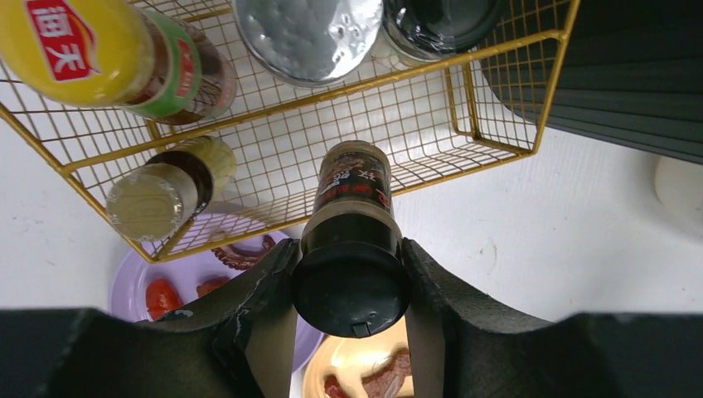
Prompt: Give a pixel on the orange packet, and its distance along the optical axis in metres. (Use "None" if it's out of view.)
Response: None

Prompt: Do you think point <93, 173> or the black-capped sauce bottle is closer to the camera? (Use "None" if it's out of view.)
Response: the black-capped sauce bottle

